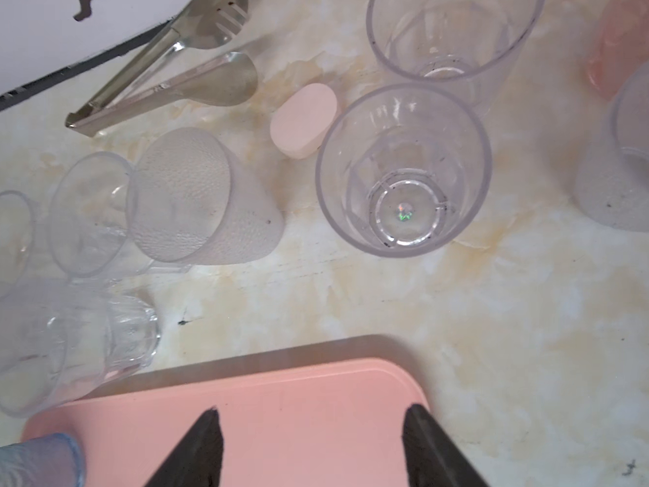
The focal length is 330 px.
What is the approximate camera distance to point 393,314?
237 millimetres

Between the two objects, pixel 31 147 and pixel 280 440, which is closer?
pixel 280 440

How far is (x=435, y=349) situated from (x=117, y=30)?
476 millimetres

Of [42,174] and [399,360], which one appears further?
[42,174]

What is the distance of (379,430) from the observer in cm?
22.5

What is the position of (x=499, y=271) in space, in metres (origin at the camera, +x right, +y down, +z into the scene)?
(0.115, 0.017, 0.221)

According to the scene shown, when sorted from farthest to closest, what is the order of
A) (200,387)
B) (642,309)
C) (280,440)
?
1. (200,387)
2. (280,440)
3. (642,309)

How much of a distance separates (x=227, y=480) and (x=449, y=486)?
0.802 feet

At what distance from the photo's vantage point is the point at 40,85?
0.44 meters

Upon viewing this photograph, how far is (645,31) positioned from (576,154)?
72 mm

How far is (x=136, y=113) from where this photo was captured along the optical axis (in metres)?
0.32

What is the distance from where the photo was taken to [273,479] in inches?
9.53

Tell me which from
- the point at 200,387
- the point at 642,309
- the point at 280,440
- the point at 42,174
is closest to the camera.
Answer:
the point at 642,309

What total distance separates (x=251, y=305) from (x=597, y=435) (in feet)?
0.77

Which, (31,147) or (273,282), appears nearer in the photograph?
(273,282)

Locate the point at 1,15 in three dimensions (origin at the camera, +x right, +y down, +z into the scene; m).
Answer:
(-0.369, -0.244, 0.357)

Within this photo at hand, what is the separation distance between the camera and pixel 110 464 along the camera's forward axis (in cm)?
28.7

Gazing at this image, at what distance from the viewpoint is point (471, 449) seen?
0.21m

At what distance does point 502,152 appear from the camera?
0.23m

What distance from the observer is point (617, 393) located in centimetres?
19.4

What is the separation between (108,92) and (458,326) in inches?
15.23

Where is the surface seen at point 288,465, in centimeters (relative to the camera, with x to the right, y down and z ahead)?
(-2.7, 15.0, 24.0)

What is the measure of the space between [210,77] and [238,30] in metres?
0.08
